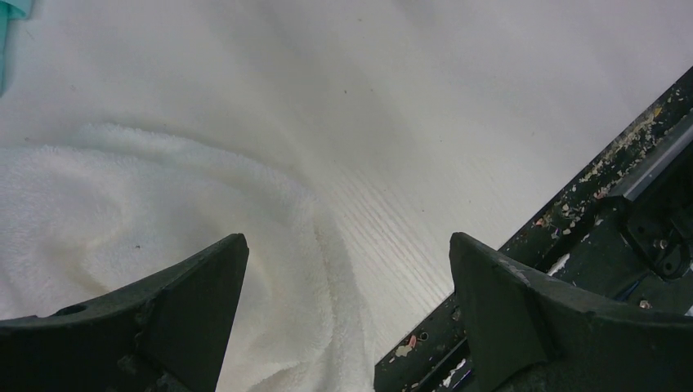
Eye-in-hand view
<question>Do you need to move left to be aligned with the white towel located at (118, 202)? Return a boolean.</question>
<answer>true</answer>
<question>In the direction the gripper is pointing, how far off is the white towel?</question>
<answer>0.027 metres</answer>
